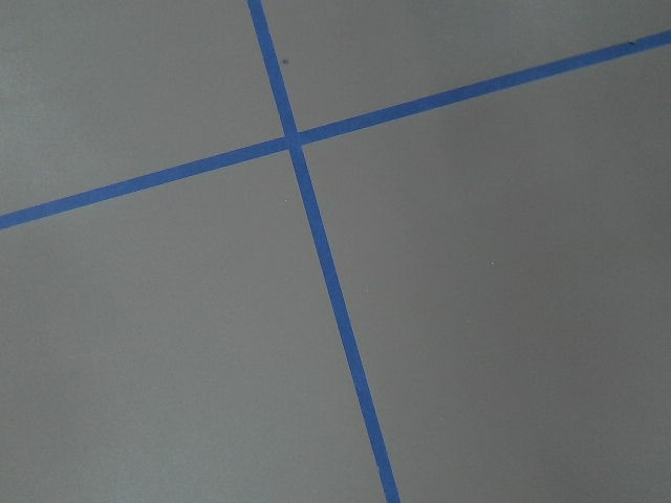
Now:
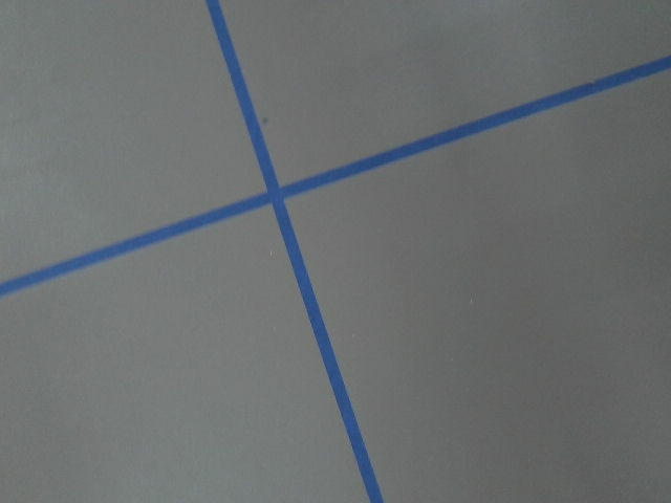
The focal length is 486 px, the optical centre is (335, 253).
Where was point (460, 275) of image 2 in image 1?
[482, 235]
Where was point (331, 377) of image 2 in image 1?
[341, 334]
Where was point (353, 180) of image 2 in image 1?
[376, 130]
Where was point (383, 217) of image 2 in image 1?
[404, 170]
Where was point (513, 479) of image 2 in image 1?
[521, 447]
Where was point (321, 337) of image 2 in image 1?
[332, 293]
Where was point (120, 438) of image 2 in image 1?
[118, 385]
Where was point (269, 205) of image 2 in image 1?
[286, 151]
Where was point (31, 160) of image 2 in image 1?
[34, 89]
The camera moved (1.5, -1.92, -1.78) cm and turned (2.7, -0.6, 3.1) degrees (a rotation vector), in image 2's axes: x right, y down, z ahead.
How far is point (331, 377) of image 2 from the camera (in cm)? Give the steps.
In image 1: (341, 334)
Lens distortion: small
Without the rotation = (341, 334) rotated by (-2.7, 0.6, -3.1) degrees = (351, 357)
Disparity in x = 351 - 331 = 20 px
Pixels from centre = 351 - 335 = 16 px
Depth = (focal length * move right - pixels from centre * move ahead) / disparity = (486 * 1.5 - 16 * (-1.78)) / 20 = (729 - (-28.48)) / 20 = 757.48 / 20 = 37.9 cm
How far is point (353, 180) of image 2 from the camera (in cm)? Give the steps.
In image 1: (376, 130)
Lens distortion: small
Without the rotation = (376, 130) rotated by (-2.7, 0.6, -3.1) degrees = (375, 152)
Disparity in y = 152 - 180 = -28 px
Pixels from centre = 152 - 253 = -101 px
Depth = (focal length * move down - pixels from centre * move ahead) / disparity = (486 * (-1.92) - (-101) * (-1.78)) / (-28) = (-933.12 - 179.78) / (-28) = -1112.9 / (-28) = 39.7 cm
